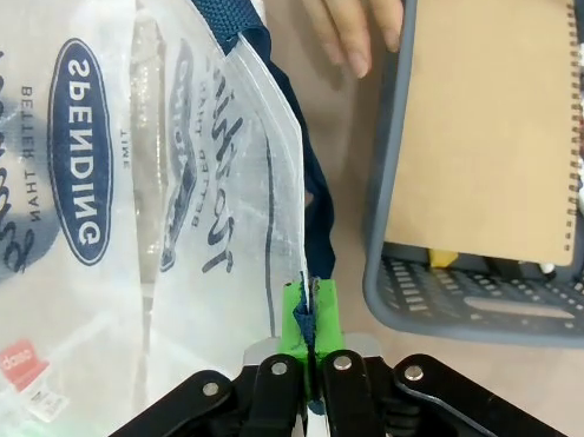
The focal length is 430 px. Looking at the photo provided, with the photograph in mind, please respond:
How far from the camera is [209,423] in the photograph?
0.282 ft

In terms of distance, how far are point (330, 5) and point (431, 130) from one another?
114mm

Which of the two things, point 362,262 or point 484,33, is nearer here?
point 484,33

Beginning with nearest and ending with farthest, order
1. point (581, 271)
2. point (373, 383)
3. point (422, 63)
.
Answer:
point (373, 383)
point (422, 63)
point (581, 271)

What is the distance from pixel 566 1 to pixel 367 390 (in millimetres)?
368

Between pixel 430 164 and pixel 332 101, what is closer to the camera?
pixel 430 164

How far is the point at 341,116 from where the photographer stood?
0.339 m

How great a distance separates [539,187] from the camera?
0.285m

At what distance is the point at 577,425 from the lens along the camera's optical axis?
1.253ft

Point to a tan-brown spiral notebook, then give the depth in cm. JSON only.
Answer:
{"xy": [481, 112], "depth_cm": 28.1}

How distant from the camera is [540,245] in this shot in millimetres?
287

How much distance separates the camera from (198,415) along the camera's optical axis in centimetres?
8.3

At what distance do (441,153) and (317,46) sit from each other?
137 millimetres

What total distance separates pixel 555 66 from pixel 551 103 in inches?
1.26

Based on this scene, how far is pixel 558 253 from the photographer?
0.286 meters

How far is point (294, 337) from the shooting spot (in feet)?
0.378

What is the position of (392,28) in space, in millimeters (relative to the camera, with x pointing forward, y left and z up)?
(209, -55, 101)

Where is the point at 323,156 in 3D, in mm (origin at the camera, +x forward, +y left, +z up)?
(341, -26, 50)
